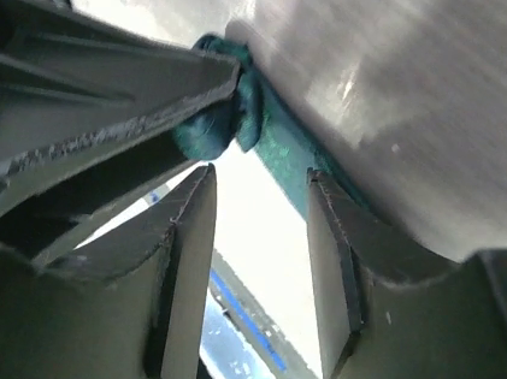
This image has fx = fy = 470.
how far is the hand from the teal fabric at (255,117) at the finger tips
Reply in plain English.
It's 27 millimeters.
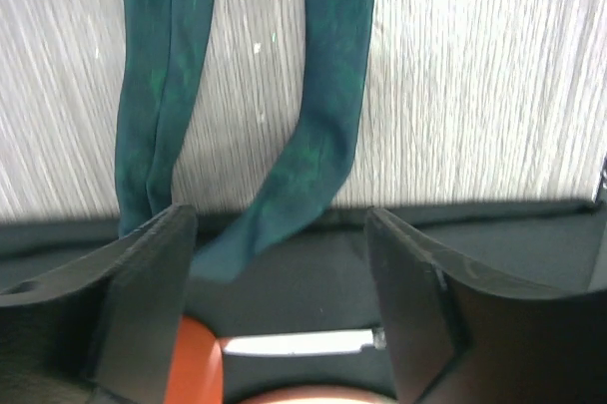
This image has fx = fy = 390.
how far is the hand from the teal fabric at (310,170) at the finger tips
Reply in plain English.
It's 56 millimeters.
